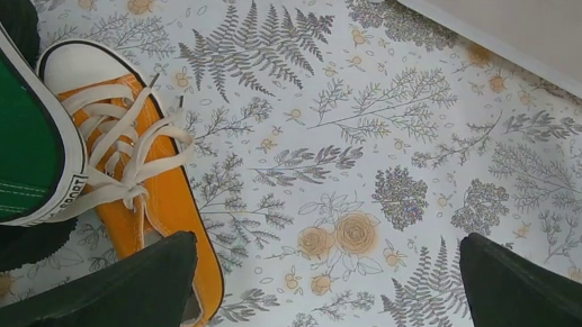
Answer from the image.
Which way the orange sneakers at column 132, row 170 moves to reach the green sneaker at column 8, row 136, left or right in the image: left.
Pushing the orange sneakers at column 132, row 170 to the green sneaker at column 8, row 136 moves it, in depth from the camera, closer
